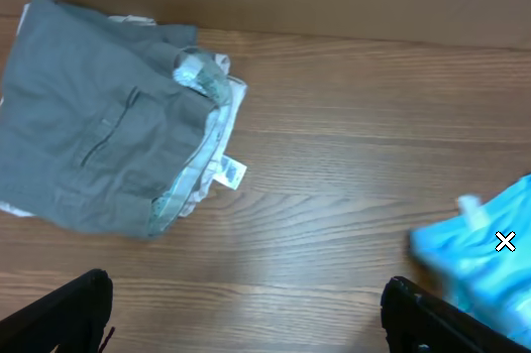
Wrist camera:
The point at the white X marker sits 17.7 inches from the gripper's fingertips.
